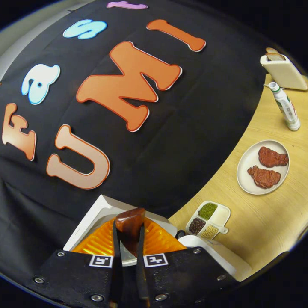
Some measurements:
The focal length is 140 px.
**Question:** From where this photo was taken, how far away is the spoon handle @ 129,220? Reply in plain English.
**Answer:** The spoon handle @ 129,220 sits about 10.0cm away.

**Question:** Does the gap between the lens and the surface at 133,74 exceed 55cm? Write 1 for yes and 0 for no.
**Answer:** 0

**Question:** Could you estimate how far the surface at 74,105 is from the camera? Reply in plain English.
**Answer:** 43.4cm from the camera.

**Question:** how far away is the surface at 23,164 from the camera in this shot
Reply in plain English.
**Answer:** Depth: 48.9cm.

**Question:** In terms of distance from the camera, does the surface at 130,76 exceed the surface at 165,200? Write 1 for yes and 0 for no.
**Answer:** 0

